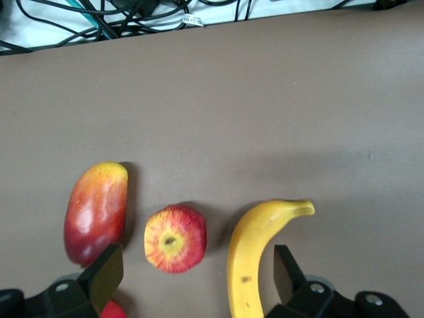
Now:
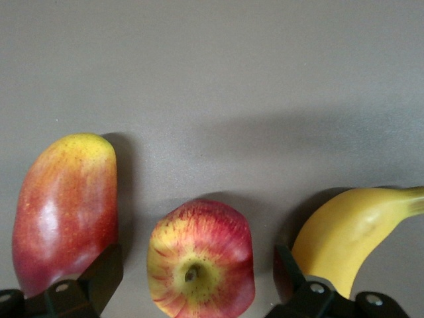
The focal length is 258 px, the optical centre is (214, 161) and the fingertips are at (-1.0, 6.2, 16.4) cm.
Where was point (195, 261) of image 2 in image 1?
[170, 234]
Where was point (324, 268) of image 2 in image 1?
[244, 243]
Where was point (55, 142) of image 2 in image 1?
[94, 166]
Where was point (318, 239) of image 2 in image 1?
[242, 228]
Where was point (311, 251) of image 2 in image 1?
[238, 234]
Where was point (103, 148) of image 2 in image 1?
[121, 171]
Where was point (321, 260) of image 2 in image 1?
[242, 239]
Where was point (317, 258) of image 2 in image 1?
[241, 237]
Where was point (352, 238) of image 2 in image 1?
[260, 227]
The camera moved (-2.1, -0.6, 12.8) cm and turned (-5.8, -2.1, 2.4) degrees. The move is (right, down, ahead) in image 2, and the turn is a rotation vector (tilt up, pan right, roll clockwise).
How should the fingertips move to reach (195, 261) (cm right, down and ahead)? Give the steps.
Match in image 1: (170, 234)
Lens distortion: small
With the camera's turn undone = (170, 234) rotated by (5.8, 2.1, -2.4) degrees = (183, 208)
Parallax in y = 208 - 261 = -53 px
Pixels from centre = 208 - 161 = 47 px
Depth = (focal length * move down - pixels from centre * move ahead) / parallax = (258 * (-0.6) - 47 * 12.8) / (-53) = (-154.8 - 601.6) / (-53) = -756.4 / (-53) = 14.3 cm
Right of the camera = (x - centre x) * depth / focal length = (195 - 214) * 14.3 / 258 = -1.1 cm
Down from the camera = (y - centre y) * depth / focal length = (261 - 161) * 14.3 / 258 = 5.5 cm
From the fingertips = (right, down, depth) - fingertips = (-1.1, 5.5, 14.3) - (-1.0, 6.2, 16.4) = (-0.1, -0.7, -2.1) cm
Between the fingers? yes
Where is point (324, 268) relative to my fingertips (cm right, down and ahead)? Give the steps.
Match in image 1: (244, 243)
Lens distortion: small
With the camera's turn undone = (244, 243) rotated by (5.8, 2.1, -2.4) degrees = (256, 214)
Parallax in x = 256 - 324 = -68 px
Pixels from centre = 256 - 214 = 42 px
Depth = (focal length * move right - pixels from centre * move ahead) / parallax = (258 * (-2.1) - 42 * 12.8) / (-68) = (-541.8 - 537.6) / (-68) = -1079.4 / (-68) = 15.9 cm
Right of the camera: about 6.9 cm
Down from the camera: about 6.7 cm
From the fingertips = (right, down, depth) - fingertips = (6.9, 6.7, 15.9) - (-1.0, 6.2, 16.4) = (7.9, 0.5, -0.5) cm
Between the fingers? no
